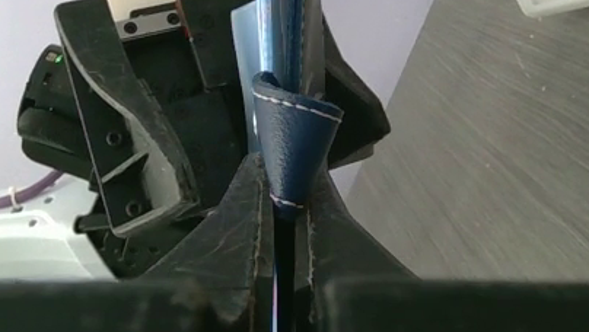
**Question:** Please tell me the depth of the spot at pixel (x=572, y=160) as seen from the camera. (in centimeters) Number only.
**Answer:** 37.5

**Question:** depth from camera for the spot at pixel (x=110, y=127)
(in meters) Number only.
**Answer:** 0.252

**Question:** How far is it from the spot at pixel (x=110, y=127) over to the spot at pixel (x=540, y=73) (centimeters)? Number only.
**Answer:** 30.9

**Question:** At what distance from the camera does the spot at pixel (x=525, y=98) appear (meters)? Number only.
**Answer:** 0.444

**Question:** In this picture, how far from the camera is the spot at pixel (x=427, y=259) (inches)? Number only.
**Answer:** 20.3

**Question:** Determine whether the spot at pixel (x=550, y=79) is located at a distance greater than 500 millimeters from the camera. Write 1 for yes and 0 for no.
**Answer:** 0

